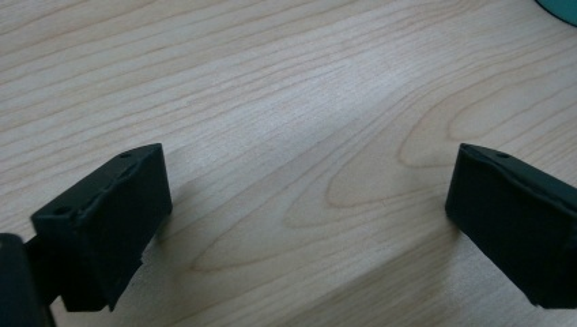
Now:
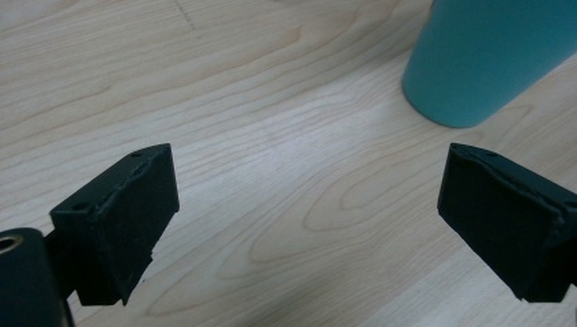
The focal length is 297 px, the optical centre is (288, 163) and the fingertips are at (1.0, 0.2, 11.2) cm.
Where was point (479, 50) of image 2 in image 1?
out of view
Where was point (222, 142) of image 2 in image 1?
[280, 51]
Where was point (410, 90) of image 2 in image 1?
out of view
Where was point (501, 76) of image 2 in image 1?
out of view
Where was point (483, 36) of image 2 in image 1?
out of view
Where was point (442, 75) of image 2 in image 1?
out of view
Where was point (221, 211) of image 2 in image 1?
[283, 139]
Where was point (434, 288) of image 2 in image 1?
out of view
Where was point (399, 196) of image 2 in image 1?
[530, 125]
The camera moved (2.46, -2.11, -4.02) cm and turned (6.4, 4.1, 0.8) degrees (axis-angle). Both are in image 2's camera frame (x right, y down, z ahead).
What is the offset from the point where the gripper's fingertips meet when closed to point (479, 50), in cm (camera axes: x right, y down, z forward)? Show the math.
Same point in image 1: out of view, so can't triangulate
Depth ≈ 14.6 cm
Right of the camera = (x - centre x) × depth / focal length = (479 - 288) × 14.6 / 297 = 9.4 cm
Down from the camera = (y - centre y) × depth / focal length = (50 - 163) × 14.6 / 297 = -5.6 cm
From the fingertips = (right, down, depth) - fingertips = (9.4, -5.6, 14.6) - (1.0, 0.2, 11.2) = (8.4, -5.8, 3.4) cm
Would closing now pinch that exact spot? no
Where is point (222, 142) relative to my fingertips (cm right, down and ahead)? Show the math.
Same point in image 1: (280, 51)
Lens distortion: small
Without the rotation = (280, 51) rotated by (-6.4, -4.1, -0.8) degrees = (258, 87)
Disparity in y = 87 - 142 = -55 px
Pixels from centre = 87 - 163 = -76 px
Depth = (focal length × move down - pixels from centre × move ahead) / disparity = (297 × (-2.11) - (-76) × (-4.02)) / (-55) = (-626.67 - 305.52) / (-55) = -932.19 / (-55) = 16.9 cm
Right of the camera = (x - centre x) × depth / focal length = (222 - 288) × 16.9 / 297 = -3.8 cm
Down from the camera = (y - centre y) × depth / focal length = (142 - 163) × 16.9 / 297 = -1.2 cm
From the fingertips = (right, down, depth) - fingertips = (-3.8, -1.2, 16.9) - (1.0, 0.2, 11.2) = (-4.8, -1.4, 5.7) cm
Would closing now pinch that exact spot? no
